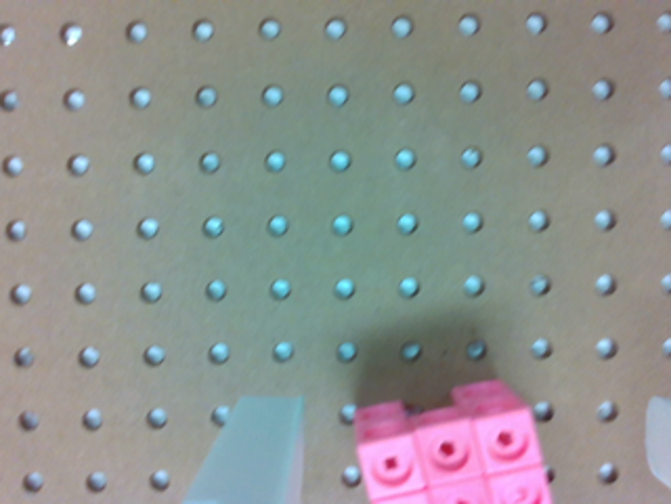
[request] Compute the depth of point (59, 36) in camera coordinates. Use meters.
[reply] 0.246 m from the camera.
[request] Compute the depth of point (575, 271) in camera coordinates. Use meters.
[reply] 0.250 m from the camera.
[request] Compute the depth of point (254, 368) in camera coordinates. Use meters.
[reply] 0.252 m from the camera.
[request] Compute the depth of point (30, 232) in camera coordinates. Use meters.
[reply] 0.250 m from the camera.
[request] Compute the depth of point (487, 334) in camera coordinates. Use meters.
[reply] 0.251 m from the camera.
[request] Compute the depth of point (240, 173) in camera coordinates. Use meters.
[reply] 0.248 m from the camera.
